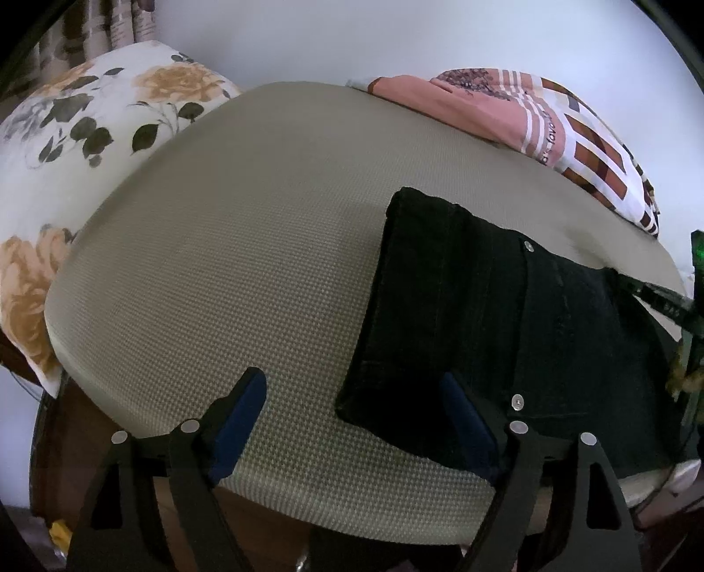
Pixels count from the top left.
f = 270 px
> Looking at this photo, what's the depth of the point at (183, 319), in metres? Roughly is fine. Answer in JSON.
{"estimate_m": 0.16}
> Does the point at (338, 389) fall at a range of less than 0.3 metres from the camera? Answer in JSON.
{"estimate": true}
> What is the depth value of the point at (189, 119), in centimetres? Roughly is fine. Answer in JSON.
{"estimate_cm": 31}
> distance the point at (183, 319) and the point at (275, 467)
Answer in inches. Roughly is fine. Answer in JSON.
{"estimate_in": 5}
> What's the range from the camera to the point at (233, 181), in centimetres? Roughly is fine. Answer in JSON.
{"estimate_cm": 24}
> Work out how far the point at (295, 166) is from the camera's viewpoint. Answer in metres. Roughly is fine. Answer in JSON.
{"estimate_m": 0.26}
